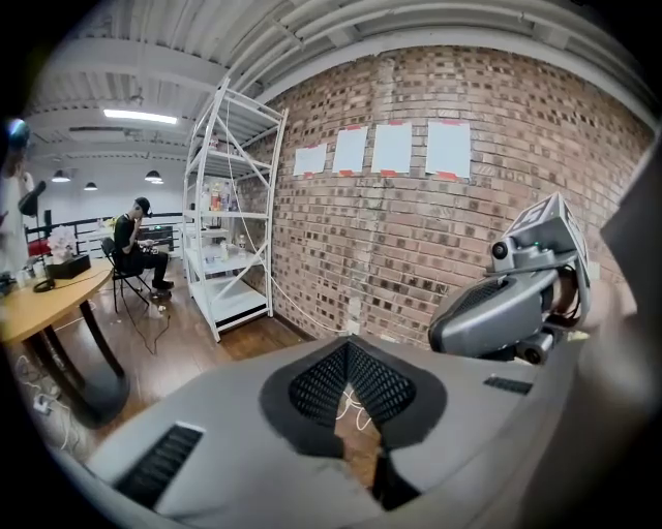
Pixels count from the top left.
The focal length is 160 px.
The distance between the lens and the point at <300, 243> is 1122 millimeters.
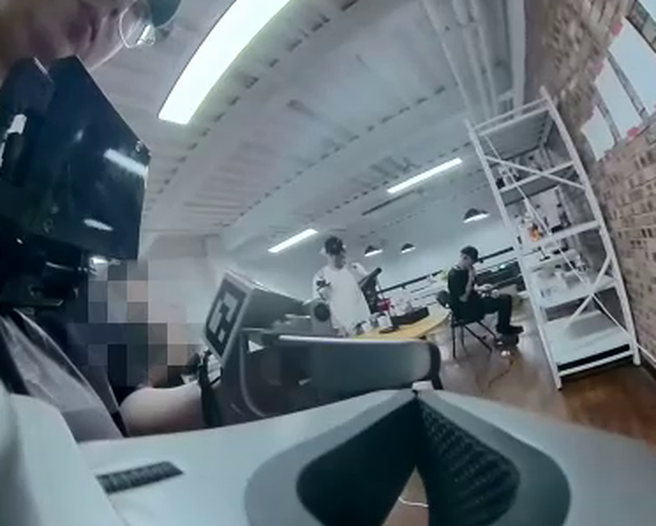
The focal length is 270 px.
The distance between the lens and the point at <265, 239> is 5256 millimeters.
